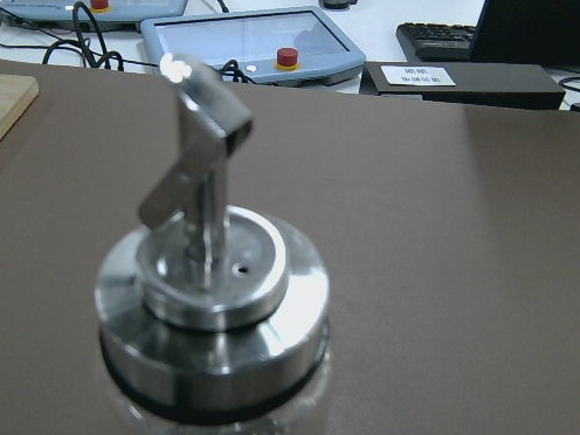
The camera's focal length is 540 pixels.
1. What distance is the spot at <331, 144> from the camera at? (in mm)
466 millimeters
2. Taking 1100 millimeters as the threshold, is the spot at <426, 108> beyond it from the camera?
no
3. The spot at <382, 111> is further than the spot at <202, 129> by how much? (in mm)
422 millimeters
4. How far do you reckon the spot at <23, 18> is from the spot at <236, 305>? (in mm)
901 millimeters
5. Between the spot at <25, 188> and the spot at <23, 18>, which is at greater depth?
the spot at <23, 18>
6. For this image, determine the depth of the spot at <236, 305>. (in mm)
116 millimeters
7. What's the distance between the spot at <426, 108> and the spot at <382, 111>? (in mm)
45 millimeters
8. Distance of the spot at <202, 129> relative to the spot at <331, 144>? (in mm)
380 millimeters
